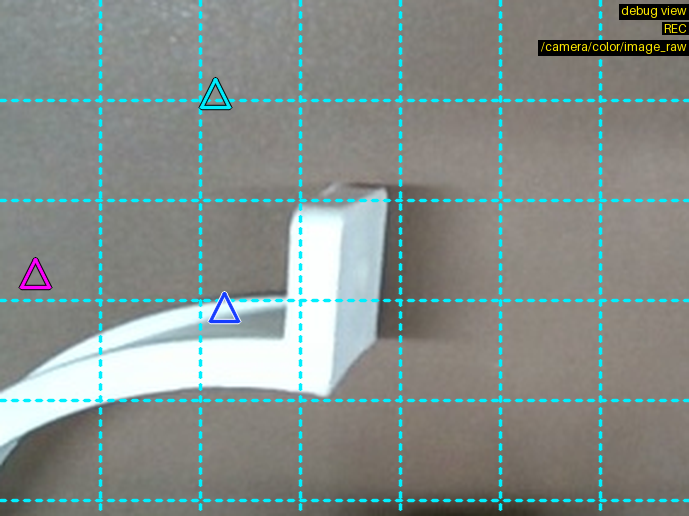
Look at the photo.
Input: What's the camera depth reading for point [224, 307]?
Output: Roughly 6.1in from the viewpoint.
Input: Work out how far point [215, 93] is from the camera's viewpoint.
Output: I'd say 5.9in.
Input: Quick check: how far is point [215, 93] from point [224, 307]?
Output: Just about 1.3in.
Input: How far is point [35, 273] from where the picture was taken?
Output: The camera is 6.5in from point [35, 273].
